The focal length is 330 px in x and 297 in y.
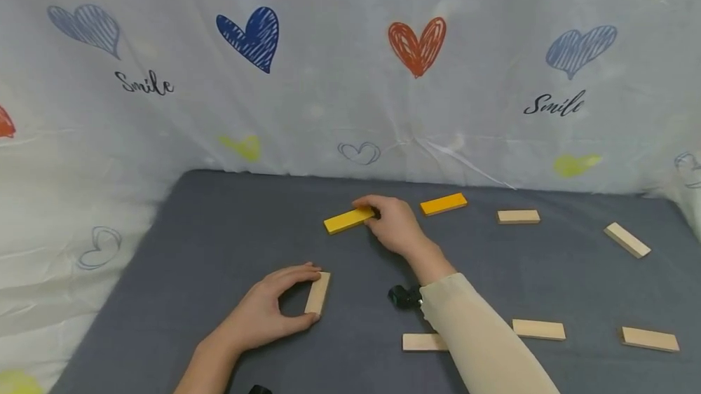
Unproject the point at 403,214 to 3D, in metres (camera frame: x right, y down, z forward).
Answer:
(0.086, 0.031, 0.531)

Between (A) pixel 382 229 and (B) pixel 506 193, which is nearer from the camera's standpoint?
(A) pixel 382 229

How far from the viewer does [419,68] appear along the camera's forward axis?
440 millimetres

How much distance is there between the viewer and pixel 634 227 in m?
0.544

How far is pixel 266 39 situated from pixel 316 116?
143 mm

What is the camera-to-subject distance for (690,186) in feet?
1.741

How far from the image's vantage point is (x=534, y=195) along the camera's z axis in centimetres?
61.2

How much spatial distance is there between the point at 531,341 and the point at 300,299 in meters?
0.355

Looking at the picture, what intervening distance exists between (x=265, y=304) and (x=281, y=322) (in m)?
0.034

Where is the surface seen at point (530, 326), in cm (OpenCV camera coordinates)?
(26.7, 21.3, 46.0)

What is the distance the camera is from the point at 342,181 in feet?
2.304

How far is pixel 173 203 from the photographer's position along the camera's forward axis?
68.2cm

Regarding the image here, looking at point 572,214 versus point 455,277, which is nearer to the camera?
point 455,277

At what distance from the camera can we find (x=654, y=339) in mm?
430

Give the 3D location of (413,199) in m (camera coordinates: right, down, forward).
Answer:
(0.124, 0.005, 0.636)

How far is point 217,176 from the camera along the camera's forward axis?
0.728 metres

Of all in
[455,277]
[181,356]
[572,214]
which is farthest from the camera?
[572,214]

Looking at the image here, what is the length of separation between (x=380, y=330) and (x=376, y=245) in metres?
0.163

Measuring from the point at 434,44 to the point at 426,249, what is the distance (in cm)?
31.1

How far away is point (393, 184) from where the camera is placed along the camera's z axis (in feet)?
2.250

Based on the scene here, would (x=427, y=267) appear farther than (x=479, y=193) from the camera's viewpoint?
No

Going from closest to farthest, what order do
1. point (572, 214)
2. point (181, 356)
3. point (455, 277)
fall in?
point (455, 277) → point (181, 356) → point (572, 214)

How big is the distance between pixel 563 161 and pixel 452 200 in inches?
8.14
